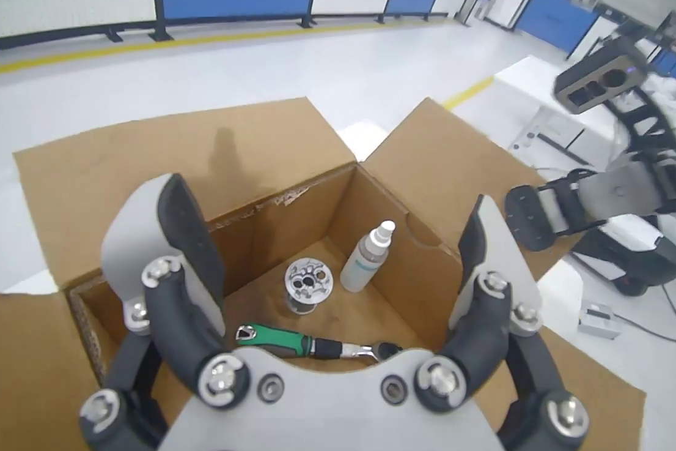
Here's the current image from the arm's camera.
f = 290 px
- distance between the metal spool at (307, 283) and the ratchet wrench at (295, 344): 6.7 centimeters
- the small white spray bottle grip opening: 3.8 centimeters
